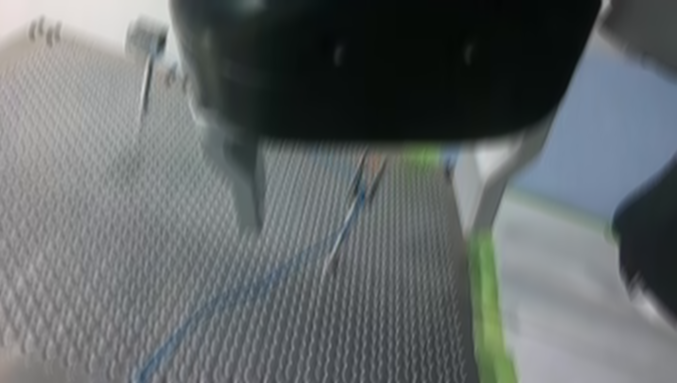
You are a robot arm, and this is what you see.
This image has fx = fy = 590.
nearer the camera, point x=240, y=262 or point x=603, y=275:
point x=240, y=262
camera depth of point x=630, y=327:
0.918m
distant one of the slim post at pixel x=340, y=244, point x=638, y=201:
point x=638, y=201
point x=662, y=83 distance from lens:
1.424m
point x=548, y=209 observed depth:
1.129m
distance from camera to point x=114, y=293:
0.614m
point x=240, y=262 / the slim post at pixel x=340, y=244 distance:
0.127m
